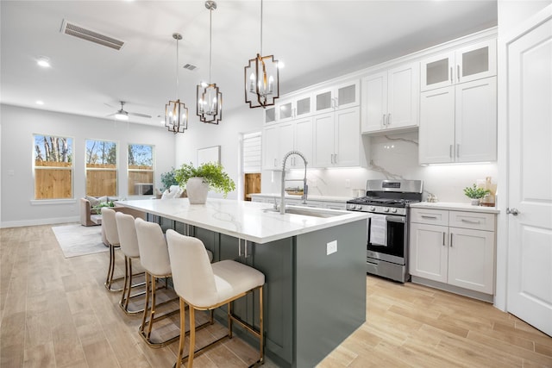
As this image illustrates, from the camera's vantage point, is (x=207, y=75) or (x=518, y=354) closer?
(x=518, y=354)

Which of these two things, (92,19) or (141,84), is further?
(141,84)

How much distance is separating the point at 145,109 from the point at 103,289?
16.3 feet

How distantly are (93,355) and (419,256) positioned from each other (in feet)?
10.5

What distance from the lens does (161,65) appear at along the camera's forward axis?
163 inches

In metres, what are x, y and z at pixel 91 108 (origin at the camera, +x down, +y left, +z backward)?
(-1.88, 4.56, -6.52)

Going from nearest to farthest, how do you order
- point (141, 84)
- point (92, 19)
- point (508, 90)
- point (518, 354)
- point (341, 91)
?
point (518, 354), point (508, 90), point (92, 19), point (341, 91), point (141, 84)

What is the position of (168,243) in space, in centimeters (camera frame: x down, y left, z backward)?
(35, 63, -155)

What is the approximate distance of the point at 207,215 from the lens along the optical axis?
2084 millimetres

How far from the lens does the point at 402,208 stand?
3111 mm

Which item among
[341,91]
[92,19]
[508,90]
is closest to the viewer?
[508,90]

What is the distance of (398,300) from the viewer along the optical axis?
8.86 feet

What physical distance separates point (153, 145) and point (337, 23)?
7.40 meters

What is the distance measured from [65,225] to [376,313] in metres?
7.59

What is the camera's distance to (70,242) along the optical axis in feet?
16.2

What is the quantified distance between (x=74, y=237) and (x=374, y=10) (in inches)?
254

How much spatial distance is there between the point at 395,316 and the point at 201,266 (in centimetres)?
191

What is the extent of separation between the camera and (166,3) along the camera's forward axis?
2.65m

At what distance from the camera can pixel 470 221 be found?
8.89 feet

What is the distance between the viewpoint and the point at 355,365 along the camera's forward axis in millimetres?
1741

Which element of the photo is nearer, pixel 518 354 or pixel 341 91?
pixel 518 354

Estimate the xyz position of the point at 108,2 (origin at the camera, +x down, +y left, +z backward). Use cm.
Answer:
(-181, 167, -262)

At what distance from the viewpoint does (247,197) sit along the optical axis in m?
6.51
